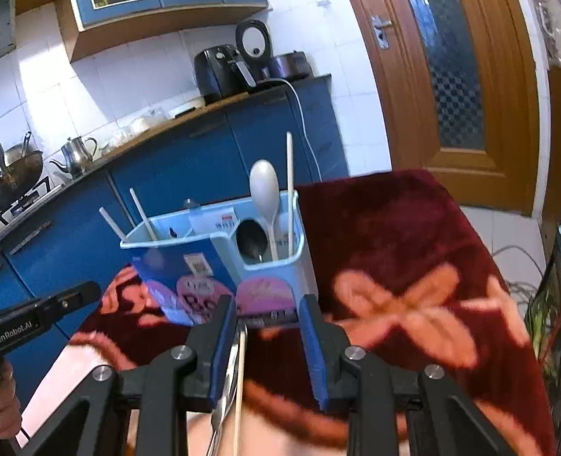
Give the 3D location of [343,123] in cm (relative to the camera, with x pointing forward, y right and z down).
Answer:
(147.9, 37.5, -61.1)

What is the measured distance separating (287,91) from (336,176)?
1.975 ft

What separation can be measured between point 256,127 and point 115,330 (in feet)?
2.995

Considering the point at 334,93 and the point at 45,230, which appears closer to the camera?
the point at 45,230

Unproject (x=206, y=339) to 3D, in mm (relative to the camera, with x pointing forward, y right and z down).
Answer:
(86, -25, 39)

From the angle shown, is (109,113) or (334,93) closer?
(109,113)

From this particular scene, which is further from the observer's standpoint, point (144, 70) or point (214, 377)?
point (144, 70)

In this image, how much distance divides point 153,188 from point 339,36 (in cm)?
121.8

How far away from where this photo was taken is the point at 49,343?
506mm

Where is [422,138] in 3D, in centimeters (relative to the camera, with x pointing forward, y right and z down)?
(121.0, 74.2, -46.5)

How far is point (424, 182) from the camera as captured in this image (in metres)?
0.400

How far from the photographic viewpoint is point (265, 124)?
1058mm

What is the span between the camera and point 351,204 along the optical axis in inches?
16.40

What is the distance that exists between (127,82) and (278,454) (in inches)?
56.39

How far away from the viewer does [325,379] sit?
71 mm

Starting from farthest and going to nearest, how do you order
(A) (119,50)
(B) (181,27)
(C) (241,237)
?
(B) (181,27)
(A) (119,50)
(C) (241,237)

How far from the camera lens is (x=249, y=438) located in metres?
0.159

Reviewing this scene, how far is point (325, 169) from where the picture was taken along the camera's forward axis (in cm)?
144.2

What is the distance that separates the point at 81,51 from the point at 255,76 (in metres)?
0.861

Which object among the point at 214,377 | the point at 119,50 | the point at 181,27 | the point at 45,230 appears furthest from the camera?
the point at 181,27

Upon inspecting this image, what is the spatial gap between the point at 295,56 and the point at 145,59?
2.539 feet

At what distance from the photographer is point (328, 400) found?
0.214 ft

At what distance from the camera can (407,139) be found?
126.8cm
